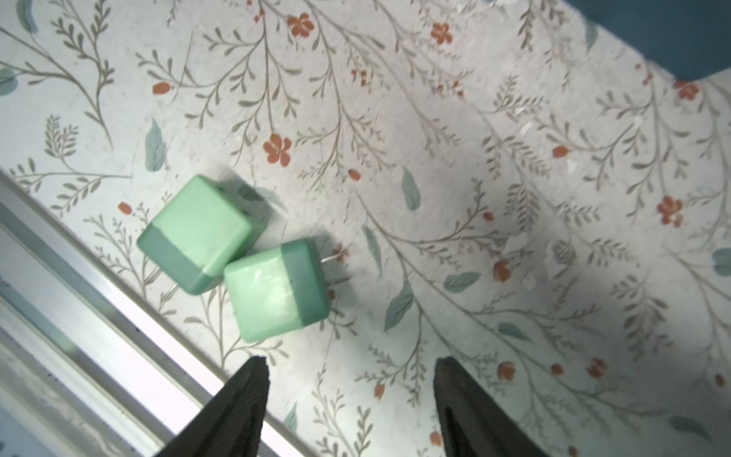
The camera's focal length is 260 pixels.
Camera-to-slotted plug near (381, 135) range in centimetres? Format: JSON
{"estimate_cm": null}

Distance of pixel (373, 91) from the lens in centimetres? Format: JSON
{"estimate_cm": 15.9}

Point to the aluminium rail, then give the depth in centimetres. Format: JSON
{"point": [99, 312], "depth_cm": 15.0}

